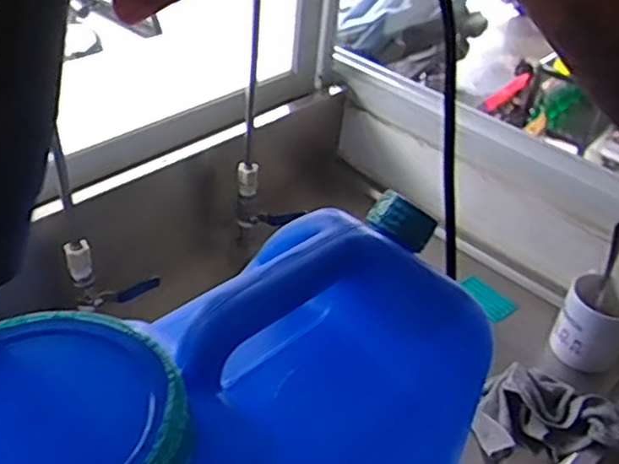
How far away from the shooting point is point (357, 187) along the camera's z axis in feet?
3.71

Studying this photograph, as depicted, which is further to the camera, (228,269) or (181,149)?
(228,269)

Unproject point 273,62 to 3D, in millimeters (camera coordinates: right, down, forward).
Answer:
(-57, -266, 1062)

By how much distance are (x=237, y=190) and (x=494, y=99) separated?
1.49 m

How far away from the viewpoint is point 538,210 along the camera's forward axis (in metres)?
0.93

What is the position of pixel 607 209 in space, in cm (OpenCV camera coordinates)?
(36.9, -2.8, 85.7)

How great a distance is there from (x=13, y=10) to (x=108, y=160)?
66.6 centimetres

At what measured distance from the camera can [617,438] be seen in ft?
2.46

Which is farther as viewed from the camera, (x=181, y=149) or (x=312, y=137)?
(x=312, y=137)

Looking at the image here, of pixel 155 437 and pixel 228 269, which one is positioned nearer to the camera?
pixel 155 437

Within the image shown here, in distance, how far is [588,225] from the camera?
88.4cm

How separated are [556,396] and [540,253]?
8.92 inches

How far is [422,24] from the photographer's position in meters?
2.80

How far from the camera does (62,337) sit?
12.03 inches

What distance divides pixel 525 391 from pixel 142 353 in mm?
583

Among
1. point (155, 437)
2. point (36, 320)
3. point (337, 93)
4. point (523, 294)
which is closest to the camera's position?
point (155, 437)

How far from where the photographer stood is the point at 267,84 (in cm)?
108.7

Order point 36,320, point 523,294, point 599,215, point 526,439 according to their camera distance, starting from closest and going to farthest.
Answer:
point 36,320, point 526,439, point 599,215, point 523,294

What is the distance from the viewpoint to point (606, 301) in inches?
34.40

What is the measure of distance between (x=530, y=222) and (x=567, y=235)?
0.175 ft

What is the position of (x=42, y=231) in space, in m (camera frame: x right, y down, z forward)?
(-0.299, -0.001, 0.745)

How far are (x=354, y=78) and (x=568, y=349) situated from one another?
514 millimetres

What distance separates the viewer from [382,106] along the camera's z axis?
3.472ft
